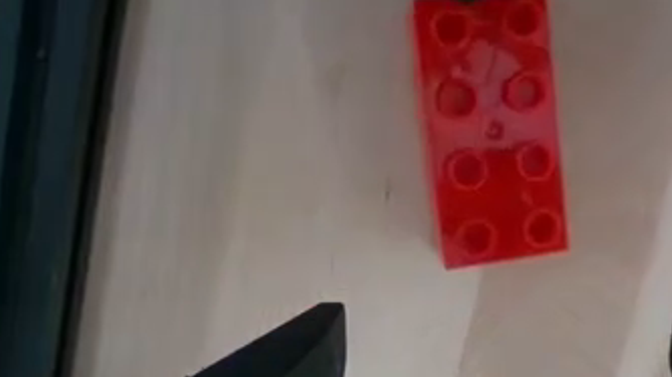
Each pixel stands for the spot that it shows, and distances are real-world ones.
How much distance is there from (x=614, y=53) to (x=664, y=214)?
0.05 metres

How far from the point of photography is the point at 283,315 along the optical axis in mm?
174

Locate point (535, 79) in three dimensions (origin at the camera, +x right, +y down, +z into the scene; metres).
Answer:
(0.046, -0.025, 0.146)

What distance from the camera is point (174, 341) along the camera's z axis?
17.5cm

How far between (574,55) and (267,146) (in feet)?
0.27

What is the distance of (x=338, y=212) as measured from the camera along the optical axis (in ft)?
0.56

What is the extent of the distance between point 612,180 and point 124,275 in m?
0.13

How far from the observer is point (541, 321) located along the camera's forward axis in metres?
0.17

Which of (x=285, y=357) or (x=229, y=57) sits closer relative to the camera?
(x=285, y=357)

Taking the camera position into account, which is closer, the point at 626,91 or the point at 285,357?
the point at 285,357

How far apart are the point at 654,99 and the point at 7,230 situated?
15.9 centimetres

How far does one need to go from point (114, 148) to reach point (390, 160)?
67 millimetres

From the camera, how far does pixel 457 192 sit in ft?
0.50

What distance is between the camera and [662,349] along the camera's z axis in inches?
6.81

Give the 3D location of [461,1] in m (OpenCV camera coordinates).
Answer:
(0.028, -0.041, 0.144)

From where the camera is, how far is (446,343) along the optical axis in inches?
6.85

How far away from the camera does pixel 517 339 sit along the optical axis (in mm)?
173

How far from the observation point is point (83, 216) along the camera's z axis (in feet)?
0.55

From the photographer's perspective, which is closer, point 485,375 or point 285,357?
point 285,357

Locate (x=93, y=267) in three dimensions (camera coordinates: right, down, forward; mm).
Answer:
(-59, 20, 173)
